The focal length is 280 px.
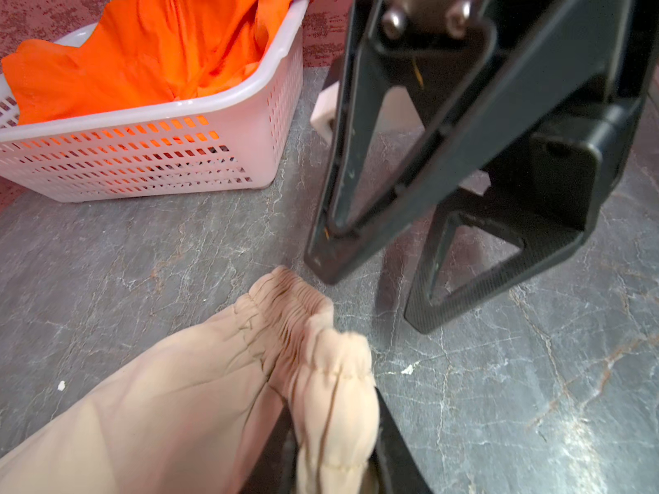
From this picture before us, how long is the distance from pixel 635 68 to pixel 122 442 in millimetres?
251

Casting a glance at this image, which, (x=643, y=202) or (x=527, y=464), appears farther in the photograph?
(x=643, y=202)

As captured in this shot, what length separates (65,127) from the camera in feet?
0.672

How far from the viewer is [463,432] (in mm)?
144

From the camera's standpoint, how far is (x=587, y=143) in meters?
0.079

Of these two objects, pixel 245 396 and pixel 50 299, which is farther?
pixel 50 299

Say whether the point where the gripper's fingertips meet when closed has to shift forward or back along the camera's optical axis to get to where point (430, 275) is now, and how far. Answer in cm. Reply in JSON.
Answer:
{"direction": "forward", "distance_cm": 5.0}

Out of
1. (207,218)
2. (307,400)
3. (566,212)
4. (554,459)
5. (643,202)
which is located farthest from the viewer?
(207,218)

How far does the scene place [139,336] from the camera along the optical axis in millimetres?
217

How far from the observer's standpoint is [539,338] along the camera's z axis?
0.526 feet

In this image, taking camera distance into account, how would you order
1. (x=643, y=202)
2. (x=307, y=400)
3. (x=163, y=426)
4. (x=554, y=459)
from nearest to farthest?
(x=307, y=400)
(x=554, y=459)
(x=163, y=426)
(x=643, y=202)

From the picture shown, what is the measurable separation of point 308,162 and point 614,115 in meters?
0.247

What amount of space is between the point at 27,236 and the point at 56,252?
6.6 cm

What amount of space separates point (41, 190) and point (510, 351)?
1.516 feet

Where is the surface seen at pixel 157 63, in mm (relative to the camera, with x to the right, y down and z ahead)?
(-216, -216, 353)

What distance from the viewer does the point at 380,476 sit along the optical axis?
0.214ft

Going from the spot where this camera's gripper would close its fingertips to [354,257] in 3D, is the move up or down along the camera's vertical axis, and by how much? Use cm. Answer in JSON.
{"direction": "up", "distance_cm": 4.8}

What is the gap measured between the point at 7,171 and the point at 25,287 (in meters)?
0.109

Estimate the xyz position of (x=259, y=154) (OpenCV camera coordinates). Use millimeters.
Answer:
(-60, -75, 243)

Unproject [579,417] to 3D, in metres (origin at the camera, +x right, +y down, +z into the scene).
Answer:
(0.125, 0.080, 0.137)

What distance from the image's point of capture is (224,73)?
333mm

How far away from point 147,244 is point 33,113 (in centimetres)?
20.1

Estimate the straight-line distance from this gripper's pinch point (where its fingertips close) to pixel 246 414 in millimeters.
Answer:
76

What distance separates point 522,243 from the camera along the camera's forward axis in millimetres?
126

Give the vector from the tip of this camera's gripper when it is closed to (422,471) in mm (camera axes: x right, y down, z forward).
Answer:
(45, 54, 44)

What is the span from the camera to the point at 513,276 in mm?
123

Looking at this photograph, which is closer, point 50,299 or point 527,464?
point 527,464
